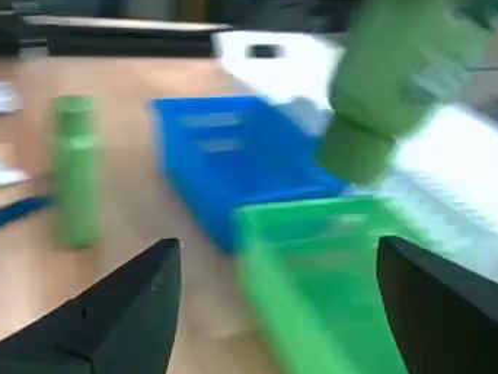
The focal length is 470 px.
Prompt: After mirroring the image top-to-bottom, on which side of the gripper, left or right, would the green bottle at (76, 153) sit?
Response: left

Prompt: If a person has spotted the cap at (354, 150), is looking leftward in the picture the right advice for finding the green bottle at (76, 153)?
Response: yes

